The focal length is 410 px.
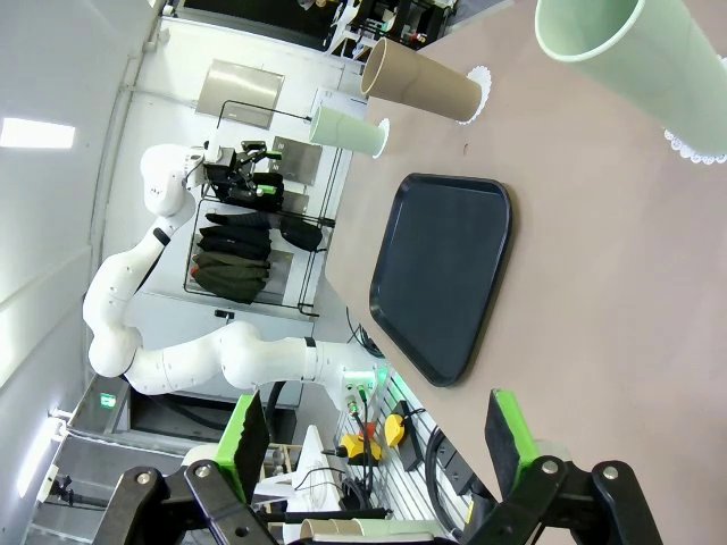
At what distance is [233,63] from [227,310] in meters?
2.609

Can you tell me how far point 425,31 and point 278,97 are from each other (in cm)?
182.7

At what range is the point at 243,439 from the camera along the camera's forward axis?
0.118 m

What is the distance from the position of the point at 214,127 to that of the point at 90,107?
1359 millimetres

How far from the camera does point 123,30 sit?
8.968 feet

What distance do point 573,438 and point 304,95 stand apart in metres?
4.314

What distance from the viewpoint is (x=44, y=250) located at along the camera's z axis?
2524 millimetres

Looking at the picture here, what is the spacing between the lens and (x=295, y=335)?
4.422 metres

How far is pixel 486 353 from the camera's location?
17.49 inches

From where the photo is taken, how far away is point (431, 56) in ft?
2.344

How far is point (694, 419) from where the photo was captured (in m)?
0.205

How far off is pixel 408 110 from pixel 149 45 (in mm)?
4052

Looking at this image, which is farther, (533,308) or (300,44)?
(300,44)

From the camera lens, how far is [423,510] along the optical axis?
0.735m

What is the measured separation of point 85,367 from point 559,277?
4921 millimetres

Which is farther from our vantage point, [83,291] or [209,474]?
[83,291]

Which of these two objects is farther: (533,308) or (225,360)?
(225,360)

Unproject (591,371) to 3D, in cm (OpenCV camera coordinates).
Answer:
(19.0, 7.1, 30.5)

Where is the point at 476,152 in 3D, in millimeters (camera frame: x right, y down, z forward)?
(152, -184, 526)

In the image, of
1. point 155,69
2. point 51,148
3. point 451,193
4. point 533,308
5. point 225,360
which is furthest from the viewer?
point 155,69

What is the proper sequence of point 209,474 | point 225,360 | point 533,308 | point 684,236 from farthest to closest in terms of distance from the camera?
point 225,360 > point 533,308 > point 684,236 > point 209,474

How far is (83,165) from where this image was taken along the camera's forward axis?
2.938m

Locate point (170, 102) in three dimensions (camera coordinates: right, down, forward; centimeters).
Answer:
(-199.1, -190.4, 361.7)
